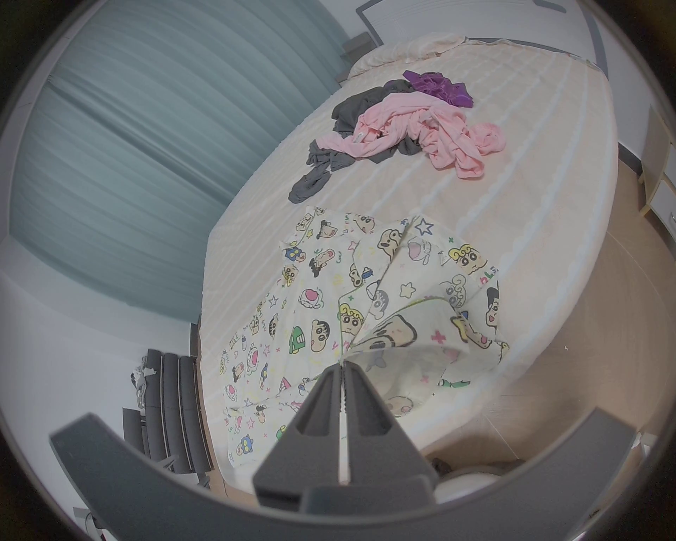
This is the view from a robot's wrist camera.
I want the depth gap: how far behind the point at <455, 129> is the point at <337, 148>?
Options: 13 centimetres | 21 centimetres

21 centimetres

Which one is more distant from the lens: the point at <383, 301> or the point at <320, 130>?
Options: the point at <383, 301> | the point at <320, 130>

the point at <320, 130>

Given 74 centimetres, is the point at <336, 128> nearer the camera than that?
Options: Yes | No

Yes

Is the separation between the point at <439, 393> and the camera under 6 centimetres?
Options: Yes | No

No

